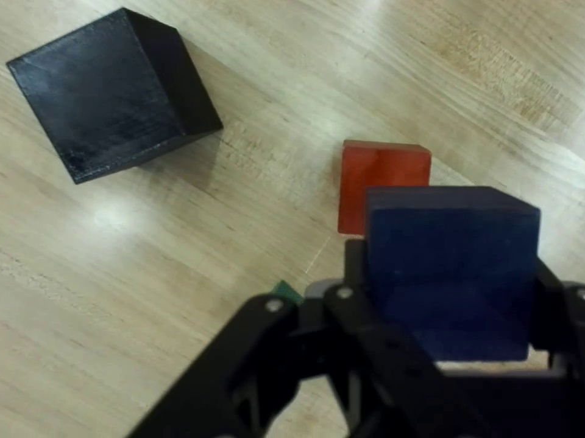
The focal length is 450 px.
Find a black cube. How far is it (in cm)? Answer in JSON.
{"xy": [100, 97], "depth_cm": 22.8}
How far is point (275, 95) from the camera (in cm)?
29.5
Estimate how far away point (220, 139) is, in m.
0.303
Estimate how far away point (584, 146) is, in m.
0.298
